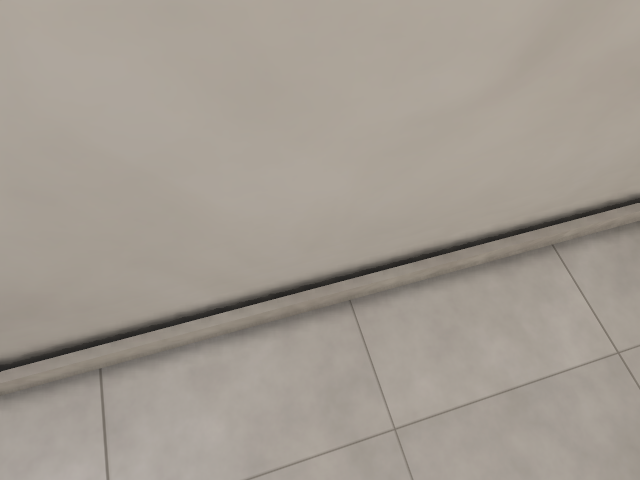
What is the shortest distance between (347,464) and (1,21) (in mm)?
761

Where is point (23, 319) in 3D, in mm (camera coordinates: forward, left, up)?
(621, 438, -117)

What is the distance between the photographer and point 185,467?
72.8cm

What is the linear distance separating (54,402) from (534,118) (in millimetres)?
913

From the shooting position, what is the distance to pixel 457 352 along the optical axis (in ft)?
2.79

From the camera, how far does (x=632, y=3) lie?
42.1cm

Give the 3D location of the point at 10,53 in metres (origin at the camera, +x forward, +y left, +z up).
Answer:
(0.286, 0.210, 0.127)

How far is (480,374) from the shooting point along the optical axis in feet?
2.73

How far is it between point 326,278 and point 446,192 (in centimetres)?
30.2

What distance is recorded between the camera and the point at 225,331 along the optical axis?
824 mm

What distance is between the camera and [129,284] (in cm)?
62.4

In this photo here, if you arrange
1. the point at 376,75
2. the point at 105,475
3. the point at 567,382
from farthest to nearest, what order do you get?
the point at 567,382 → the point at 105,475 → the point at 376,75

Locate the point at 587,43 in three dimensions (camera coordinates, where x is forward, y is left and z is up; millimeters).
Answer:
(454, -289, 212)

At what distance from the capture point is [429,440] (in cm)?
77.1

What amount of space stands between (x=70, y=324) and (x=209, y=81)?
0.53 meters

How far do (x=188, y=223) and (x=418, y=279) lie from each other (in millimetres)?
543

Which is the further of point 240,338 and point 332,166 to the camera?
point 240,338

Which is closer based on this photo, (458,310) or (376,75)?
(376,75)

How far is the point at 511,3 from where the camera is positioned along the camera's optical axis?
0.38m

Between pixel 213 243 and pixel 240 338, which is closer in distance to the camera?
pixel 213 243

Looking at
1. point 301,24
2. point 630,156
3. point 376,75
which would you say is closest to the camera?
point 301,24

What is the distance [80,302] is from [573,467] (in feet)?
2.92

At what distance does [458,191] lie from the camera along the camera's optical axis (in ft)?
2.23
